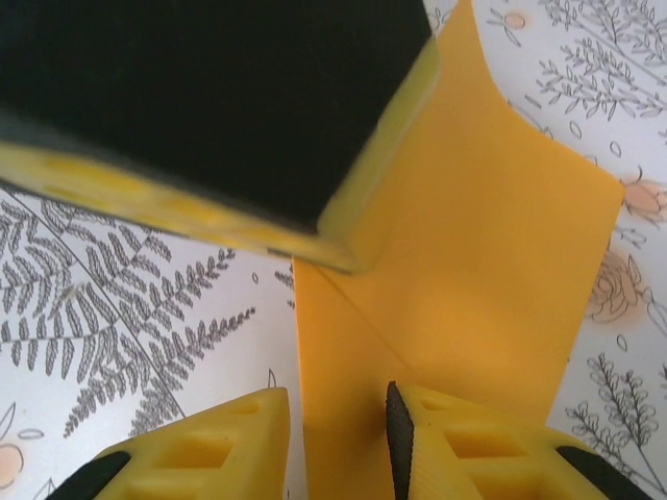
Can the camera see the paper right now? yes
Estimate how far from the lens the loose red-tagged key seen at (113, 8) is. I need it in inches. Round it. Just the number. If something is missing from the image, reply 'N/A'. N/A
